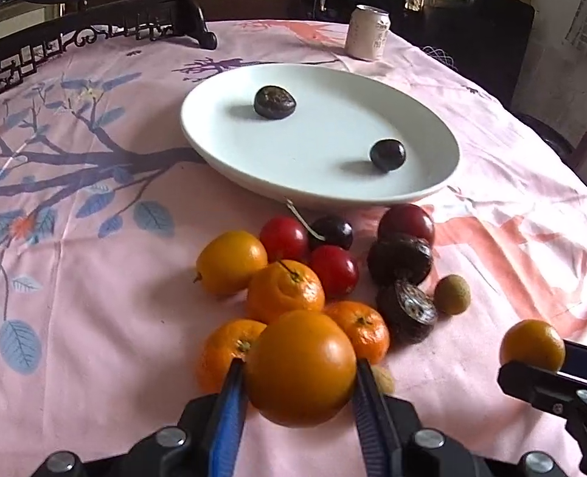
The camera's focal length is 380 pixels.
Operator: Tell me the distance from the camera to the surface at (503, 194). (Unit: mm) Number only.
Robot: 332
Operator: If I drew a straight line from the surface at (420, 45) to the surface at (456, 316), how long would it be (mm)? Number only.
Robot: 1366
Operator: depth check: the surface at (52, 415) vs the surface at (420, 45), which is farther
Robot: surface at (420, 45)
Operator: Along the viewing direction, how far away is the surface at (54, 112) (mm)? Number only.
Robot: 364
